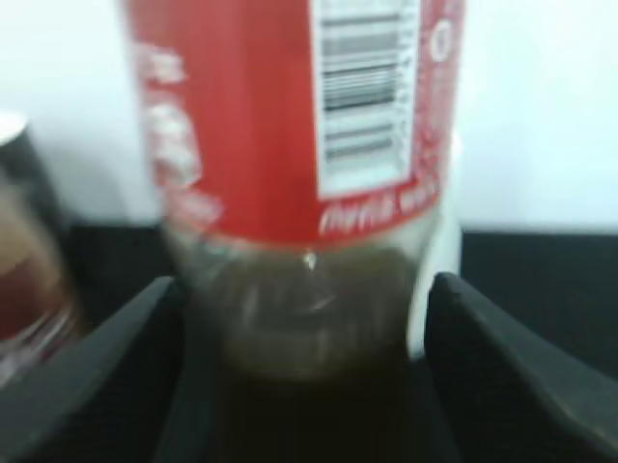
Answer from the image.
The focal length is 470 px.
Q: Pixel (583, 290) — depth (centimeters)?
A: about 28.9 cm
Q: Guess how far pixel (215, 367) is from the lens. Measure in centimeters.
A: about 26.6 cm
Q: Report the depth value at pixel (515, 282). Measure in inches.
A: about 11.8 in
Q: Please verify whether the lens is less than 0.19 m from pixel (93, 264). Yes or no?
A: no
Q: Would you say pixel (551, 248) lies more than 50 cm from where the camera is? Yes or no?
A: no
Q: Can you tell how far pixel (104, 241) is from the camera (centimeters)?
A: about 38.5 cm
